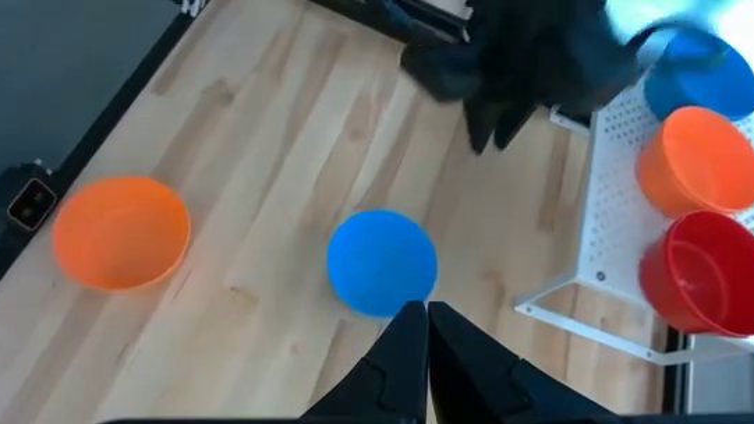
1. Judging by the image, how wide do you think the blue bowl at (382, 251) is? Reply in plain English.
The blue bowl at (382, 251) has a width of 0.116 m.
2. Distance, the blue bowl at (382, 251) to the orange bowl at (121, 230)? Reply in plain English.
The blue bowl at (382, 251) and the orange bowl at (121, 230) are 0.271 m apart.
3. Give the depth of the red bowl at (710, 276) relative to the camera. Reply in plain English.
The range from the camera to the red bowl at (710, 276) is 0.453 m.
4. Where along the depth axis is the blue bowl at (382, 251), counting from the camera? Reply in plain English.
The camera's distance to the blue bowl at (382, 251) comes out to 0.490 m.
